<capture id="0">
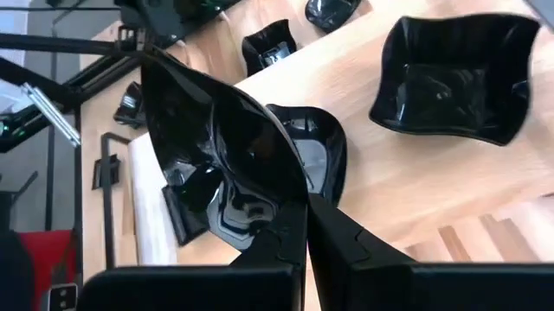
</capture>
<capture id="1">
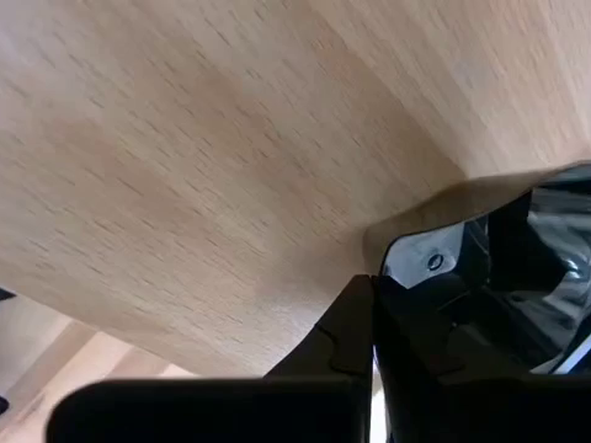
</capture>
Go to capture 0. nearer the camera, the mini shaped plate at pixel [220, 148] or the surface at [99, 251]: mini shaped plate at pixel [220, 148]
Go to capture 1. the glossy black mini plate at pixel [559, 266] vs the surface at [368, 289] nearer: surface at [368, 289]
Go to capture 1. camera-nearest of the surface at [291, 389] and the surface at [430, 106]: surface at [291, 389]
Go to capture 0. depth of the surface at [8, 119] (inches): 28.6
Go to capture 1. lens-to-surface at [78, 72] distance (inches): 3.5
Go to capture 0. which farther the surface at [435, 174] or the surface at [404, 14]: surface at [404, 14]
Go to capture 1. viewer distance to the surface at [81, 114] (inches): 3.6
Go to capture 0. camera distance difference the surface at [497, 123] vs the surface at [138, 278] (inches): 6.1
